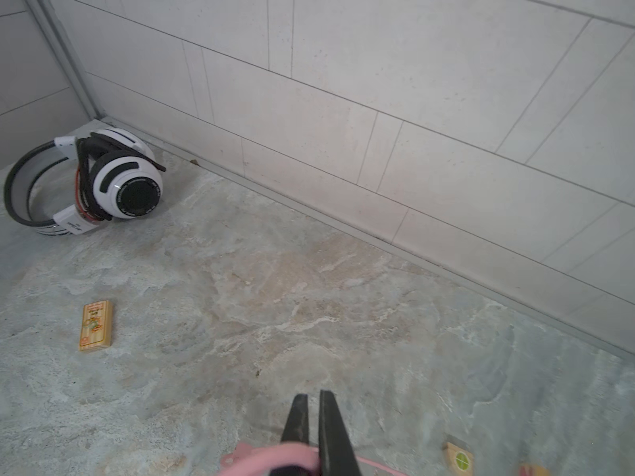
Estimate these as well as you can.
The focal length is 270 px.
The wider of the small wooden block near <99, 311> and the white headphones in real life is the white headphones.
the on-screen vertical direction for getting the small wooden block near <99, 311> to the white headphones is up
To be in the horizontal centre of the wrist-camera image, the white headphones would need to be nudged to the right.
